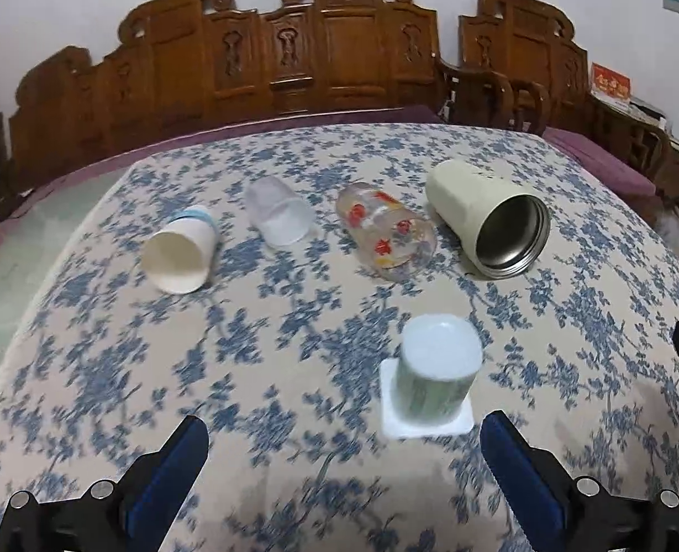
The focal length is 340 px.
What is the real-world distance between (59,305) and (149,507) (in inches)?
15.34

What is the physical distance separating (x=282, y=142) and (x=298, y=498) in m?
0.610

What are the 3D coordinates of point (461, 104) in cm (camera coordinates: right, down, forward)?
(40.1, -59.4, 99.4)

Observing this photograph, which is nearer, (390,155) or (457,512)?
(457,512)

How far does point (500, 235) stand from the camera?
0.328 meters

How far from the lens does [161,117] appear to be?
3.901 ft

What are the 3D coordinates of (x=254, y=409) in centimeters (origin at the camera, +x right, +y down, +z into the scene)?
(-5.9, 9.1, 21.7)

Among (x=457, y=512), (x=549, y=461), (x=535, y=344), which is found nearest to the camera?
(x=549, y=461)

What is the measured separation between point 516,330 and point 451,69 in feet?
3.646

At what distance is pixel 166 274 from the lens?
0.302 m

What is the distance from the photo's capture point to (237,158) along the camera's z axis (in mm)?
581

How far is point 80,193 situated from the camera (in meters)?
0.602

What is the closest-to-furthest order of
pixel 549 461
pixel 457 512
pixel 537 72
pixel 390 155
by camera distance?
pixel 549 461 → pixel 457 512 → pixel 390 155 → pixel 537 72

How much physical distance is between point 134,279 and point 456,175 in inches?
14.48

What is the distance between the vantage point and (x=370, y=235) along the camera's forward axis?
0.950 feet

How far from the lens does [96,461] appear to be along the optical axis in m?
0.179

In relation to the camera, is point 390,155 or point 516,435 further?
point 390,155

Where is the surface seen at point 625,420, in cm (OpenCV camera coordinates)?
(23.3, 10.7, 18.2)

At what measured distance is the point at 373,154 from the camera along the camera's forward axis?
21.71 inches

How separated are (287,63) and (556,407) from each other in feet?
4.542

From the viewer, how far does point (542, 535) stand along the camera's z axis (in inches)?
2.11

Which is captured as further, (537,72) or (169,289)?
(537,72)

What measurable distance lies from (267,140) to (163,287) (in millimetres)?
450
